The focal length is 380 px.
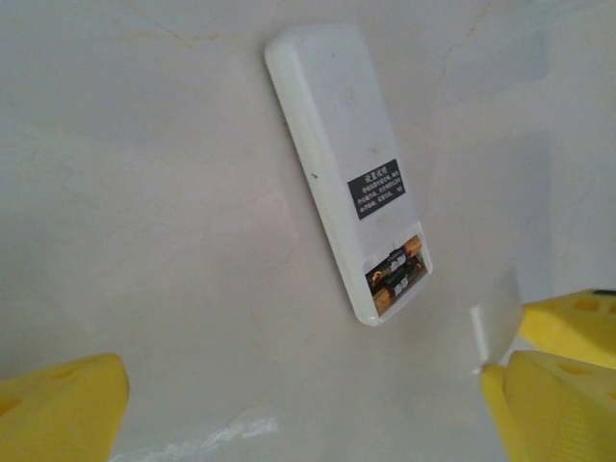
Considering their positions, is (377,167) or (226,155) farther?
(377,167)

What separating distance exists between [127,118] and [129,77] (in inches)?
0.53

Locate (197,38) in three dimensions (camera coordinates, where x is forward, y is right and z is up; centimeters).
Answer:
(13.5, -4.0, 6.9)

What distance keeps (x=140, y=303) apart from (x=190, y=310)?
1.7 cm

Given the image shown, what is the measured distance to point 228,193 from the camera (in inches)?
5.53

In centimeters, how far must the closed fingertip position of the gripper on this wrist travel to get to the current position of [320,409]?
8.3

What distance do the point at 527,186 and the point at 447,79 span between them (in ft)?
0.47

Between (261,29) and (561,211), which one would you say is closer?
(261,29)

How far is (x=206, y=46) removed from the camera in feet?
0.45

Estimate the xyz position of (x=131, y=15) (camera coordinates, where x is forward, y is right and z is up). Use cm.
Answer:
(12.1, -5.7, 6.9)

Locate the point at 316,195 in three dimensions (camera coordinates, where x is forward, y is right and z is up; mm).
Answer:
(160, 3, 15)

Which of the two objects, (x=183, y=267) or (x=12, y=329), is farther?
(x=183, y=267)

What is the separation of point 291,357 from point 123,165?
96 mm

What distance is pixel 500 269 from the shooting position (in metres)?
0.29

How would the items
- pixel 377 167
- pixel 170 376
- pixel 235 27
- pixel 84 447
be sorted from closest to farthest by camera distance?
1. pixel 84 447
2. pixel 170 376
3. pixel 235 27
4. pixel 377 167

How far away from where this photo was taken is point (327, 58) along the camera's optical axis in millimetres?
153

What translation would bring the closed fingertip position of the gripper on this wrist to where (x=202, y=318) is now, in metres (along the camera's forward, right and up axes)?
(0.038, -0.038, 0.004)

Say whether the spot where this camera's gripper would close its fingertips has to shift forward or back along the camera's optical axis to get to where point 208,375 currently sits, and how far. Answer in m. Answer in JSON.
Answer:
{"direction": "forward", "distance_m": 0.038}

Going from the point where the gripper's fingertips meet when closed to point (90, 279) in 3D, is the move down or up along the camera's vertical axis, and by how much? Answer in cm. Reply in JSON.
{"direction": "up", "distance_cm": 2.0}

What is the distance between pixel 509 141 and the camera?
0.31 m

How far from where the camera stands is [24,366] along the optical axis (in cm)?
9.9

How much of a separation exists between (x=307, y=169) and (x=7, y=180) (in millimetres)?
99

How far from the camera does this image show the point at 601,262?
0.48 meters

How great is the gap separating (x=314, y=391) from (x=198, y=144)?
0.11m

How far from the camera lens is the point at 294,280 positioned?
0.520ft

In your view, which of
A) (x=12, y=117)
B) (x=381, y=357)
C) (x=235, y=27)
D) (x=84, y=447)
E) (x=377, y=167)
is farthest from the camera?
(x=381, y=357)

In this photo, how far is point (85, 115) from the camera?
0.364ft
